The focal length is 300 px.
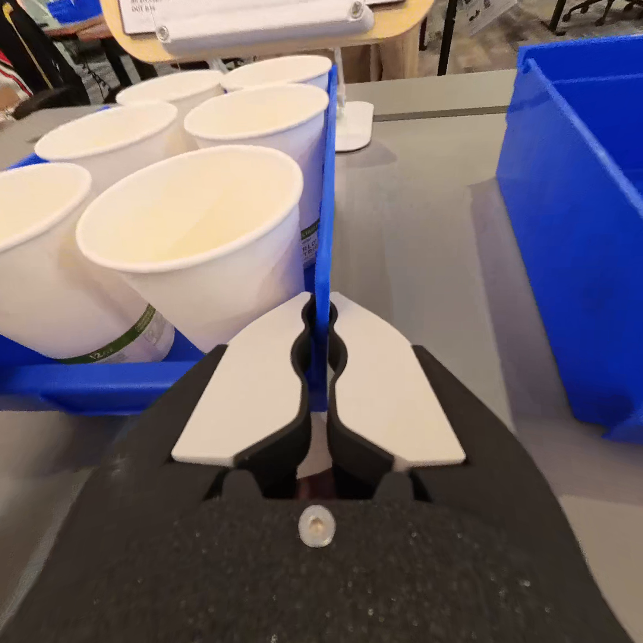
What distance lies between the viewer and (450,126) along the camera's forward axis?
0.399 metres

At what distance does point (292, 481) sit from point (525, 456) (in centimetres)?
12.5

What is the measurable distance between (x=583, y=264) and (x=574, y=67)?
0.217 metres

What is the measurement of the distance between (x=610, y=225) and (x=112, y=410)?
0.253m

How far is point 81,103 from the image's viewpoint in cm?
118.0

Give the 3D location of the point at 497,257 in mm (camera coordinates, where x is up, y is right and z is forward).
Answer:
(53, 145, 246)

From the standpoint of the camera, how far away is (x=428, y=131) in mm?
397

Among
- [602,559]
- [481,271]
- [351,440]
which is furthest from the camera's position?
[481,271]

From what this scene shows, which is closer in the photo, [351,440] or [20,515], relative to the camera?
[351,440]

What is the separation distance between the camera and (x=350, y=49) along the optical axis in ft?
3.735

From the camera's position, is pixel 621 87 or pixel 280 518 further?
pixel 621 87

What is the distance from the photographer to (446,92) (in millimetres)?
468

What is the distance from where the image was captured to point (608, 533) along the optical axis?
0.136m

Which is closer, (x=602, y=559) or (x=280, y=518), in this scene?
(x=280, y=518)

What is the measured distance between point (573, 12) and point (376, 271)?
209.30 inches

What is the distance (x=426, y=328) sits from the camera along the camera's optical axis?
21.2 centimetres

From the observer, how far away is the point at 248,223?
0.154 meters

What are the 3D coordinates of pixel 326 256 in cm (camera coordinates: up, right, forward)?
(2.5, 0.2, 11.2)

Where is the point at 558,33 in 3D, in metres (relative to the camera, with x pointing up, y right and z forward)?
(2.811, 2.319, 2.894)

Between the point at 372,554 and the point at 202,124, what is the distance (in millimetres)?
217

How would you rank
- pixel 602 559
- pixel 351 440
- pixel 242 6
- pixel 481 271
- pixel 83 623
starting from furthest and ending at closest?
pixel 242 6
pixel 481 271
pixel 602 559
pixel 351 440
pixel 83 623

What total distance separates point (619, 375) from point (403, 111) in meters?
0.463

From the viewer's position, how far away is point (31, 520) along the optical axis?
166 mm
